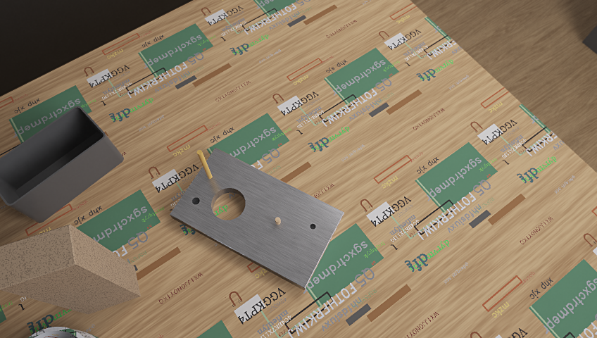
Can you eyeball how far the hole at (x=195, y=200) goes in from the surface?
1.0 cm
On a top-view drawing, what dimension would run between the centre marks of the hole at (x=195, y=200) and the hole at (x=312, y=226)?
12.1 cm
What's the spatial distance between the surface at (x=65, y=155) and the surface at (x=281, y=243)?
25.6 cm
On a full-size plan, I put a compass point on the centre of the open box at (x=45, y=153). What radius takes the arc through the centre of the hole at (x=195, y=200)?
14.3 cm
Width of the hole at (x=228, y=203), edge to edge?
3.4 cm
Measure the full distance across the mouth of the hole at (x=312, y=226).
0.6 cm
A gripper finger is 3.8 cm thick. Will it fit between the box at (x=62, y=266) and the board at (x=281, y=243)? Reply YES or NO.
YES
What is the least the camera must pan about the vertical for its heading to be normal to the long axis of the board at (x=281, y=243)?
28 deg
